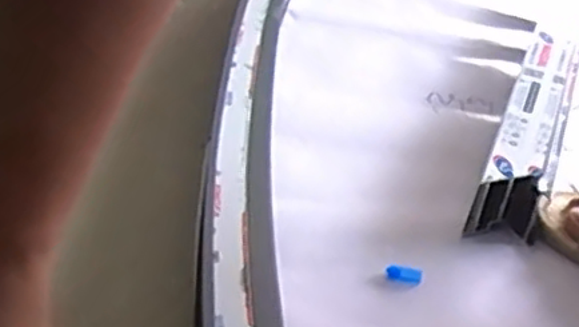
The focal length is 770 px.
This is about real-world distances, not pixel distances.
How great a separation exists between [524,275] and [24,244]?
18.15 inches

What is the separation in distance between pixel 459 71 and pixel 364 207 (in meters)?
0.331

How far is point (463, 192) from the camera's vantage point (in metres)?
0.725

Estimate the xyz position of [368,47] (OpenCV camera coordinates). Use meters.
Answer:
(0.101, -0.147, 0.977)

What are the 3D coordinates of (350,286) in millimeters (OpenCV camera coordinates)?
(47, 94, 595)

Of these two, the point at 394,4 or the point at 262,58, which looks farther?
the point at 394,4

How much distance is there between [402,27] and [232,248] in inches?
24.18

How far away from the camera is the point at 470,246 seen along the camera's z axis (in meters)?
0.653

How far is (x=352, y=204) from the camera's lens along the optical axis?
67.6 cm

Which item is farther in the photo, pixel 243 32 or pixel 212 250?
pixel 243 32

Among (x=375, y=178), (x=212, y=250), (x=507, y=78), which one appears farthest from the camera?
(x=507, y=78)

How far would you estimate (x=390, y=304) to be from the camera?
0.587m

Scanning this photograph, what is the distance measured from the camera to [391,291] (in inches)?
23.65

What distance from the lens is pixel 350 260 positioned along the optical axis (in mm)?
618

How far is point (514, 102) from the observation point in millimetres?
748

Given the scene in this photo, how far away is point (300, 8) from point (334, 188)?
434 mm

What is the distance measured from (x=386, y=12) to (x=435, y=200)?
458 mm

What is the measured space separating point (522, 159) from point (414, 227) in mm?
110

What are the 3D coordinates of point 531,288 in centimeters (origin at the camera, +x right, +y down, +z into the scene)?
(19.2, 9.9, 61.9)

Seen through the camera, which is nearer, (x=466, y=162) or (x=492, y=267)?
(x=492, y=267)

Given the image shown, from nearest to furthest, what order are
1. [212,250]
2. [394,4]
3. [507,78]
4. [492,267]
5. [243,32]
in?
[212,250] → [492,267] → [243,32] → [507,78] → [394,4]

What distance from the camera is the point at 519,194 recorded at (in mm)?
671

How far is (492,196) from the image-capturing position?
0.651 metres
